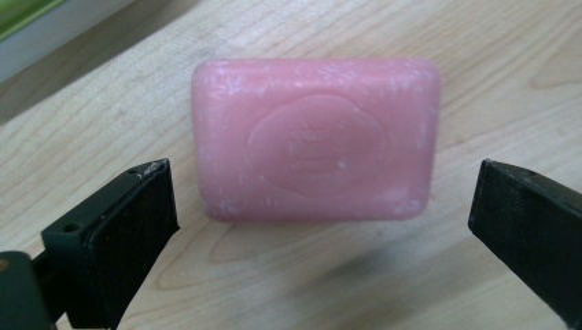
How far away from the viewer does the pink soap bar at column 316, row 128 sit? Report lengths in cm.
8.9 cm

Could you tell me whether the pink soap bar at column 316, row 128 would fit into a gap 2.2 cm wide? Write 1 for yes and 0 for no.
0

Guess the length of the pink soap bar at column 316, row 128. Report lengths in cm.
7.4 cm

